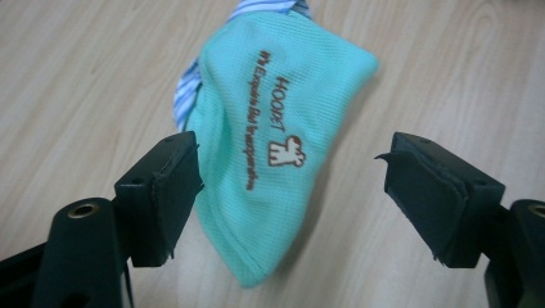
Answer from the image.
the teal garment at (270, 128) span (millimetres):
169
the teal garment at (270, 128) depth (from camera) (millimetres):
175
